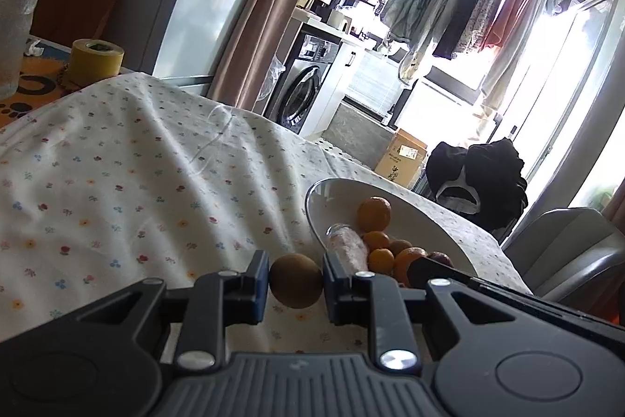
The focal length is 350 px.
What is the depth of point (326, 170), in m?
0.486
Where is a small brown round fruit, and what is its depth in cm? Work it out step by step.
Location: (295, 276)
Endpoints: (295, 253), (295, 308)
Span in pixels = 308 - 253 = 55 px
Real span ~ 2.2 cm
Distance = focal length * real span / span in pixels = 350 * 2.2 / 55 = 14.0 cm
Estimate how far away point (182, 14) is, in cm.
86.4
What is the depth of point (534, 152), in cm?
147.1
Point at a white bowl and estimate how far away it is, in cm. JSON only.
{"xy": [331, 200], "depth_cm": 35.5}
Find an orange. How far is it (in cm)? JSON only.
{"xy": [380, 261], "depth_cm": 30.0}
